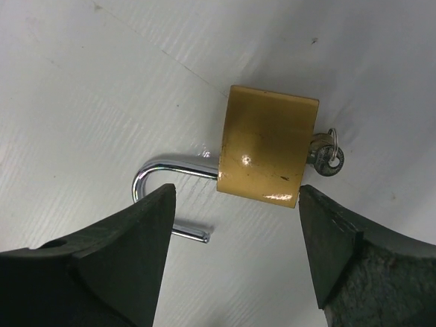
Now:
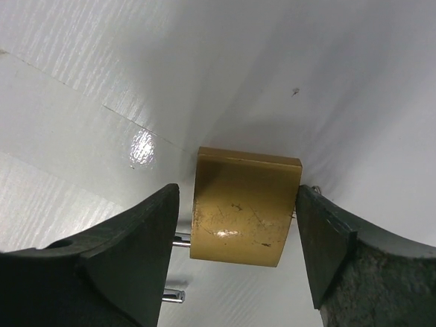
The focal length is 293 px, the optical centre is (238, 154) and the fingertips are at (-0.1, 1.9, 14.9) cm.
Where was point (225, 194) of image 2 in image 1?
[250, 123]
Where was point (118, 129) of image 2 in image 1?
[169, 71]
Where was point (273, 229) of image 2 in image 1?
[292, 162]
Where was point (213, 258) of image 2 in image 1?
[237, 192]
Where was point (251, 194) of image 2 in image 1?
[273, 124]
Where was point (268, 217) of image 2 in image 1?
[287, 150]
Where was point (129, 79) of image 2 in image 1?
[182, 28]
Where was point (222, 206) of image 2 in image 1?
[247, 135]
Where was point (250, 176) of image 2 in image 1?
[273, 108]
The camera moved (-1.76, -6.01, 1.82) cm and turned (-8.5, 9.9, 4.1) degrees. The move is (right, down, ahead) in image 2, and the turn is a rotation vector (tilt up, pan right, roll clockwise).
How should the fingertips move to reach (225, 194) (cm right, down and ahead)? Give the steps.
In image 1: (250, 123)
Lens distortion: small
With the camera's turn undone = (250, 123) rotated by (8.5, -9.9, -4.1) degrees = (195, 79)
Disparity in y = 79 - 194 = -115 px
Pixels from centre = 79 - 154 = -75 px
Depth = (focal length * move down - pixels from centre * move ahead) / disparity = (293 * (-6.01) - (-75) * 1.82) / (-115) = (-1760.93 - (-136.5)) / (-115) = -1624.43 / (-115) = 14.1 cm
Right of the camera = (x - centre x) * depth / focal length = (225 - 238) * 14.1 / 293 = -0.6 cm
Down from the camera = (y - centre y) * depth / focal length = (194 - 154) * 14.1 / 293 = 1.9 cm
From the fingertips = (right, down, depth) - fingertips = (-0.6, 1.9, 14.1) - (-0.1, 1.9, 14.9) = (-0.5, 0.0, -0.8) cm
Between the fingers? yes
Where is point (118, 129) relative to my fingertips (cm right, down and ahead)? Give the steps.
In image 1: (169, 71)
Lens distortion: small
With the camera's turn undone = (169, 71) rotated by (8.5, -9.9, -4.1) degrees = (99, 22)
Disparity in y = 22 - 129 = -107 px
Pixels from centre = 22 - 154 = -132 px
Depth = (focal length * move down - pixels from centre * move ahead) / disparity = (293 * (-6.01) - (-132) * 1.82) / (-107) = (-1760.93 - (-240.24)) / (-107) = -1520.69 / (-107) = 14.2 cm
Right of the camera = (x - centre x) * depth / focal length = (118 - 238) * 14.2 / 293 = -5.8 cm
Down from the camera = (y - centre y) * depth / focal length = (129 - 154) * 14.2 / 293 = -1.2 cm
From the fingertips = (right, down, depth) - fingertips = (-5.8, -1.2, 14.2) - (-0.1, 1.9, 14.9) = (-5.7, -3.1, -0.7) cm
Between the fingers? no
